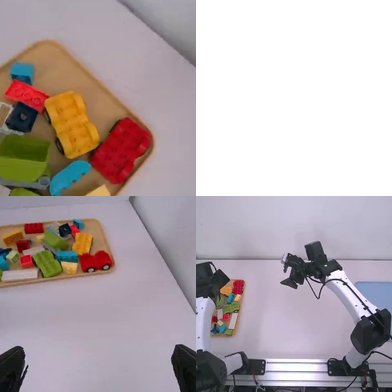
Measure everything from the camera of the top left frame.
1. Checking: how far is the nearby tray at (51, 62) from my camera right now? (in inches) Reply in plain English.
15.7 inches.
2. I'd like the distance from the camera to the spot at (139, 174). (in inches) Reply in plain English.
It's 13.9 inches away.
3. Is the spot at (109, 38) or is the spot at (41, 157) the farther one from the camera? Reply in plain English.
The spot at (109, 38) is further away.
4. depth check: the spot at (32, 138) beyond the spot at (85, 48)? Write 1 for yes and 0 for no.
0
